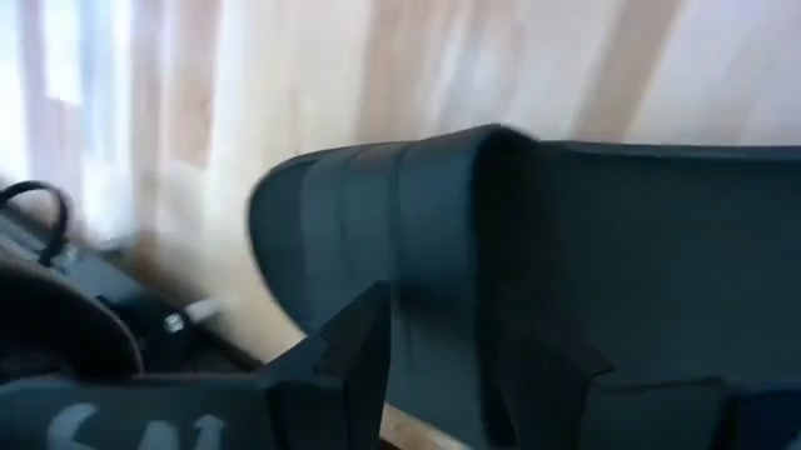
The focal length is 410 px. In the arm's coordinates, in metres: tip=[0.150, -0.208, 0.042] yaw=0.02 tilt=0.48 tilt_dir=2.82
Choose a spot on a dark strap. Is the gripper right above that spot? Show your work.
Dark strap: at (502, 250)
Where the gripper would land: (441, 298)
Offset right in the image ≈ 0.005 m
Offset up in the image ≈ 0.003 m
Image right, in the arm's axes = (cos(yaw), sin(yaw)) = (cos(0.02), sin(0.02)) = (1.000, 0.020)
Image up, in the arm's axes = (-sin(yaw), cos(yaw)) = (-0.020, 1.000)
Move = offset right × image right + offset up × image up = 0.005 × (1.000, 0.020) + 0.003 × (-0.020, 1.000) = (0.005, 0.003) m
Target = tip + move = (0.150, -0.208) + (0.005, 0.003) = (0.155, -0.205) m
Distance to move = √(0.005² + 0.003²) = 0.006 m
Lined up (within 0.02 m)? 0.006 < 0.02, so yes
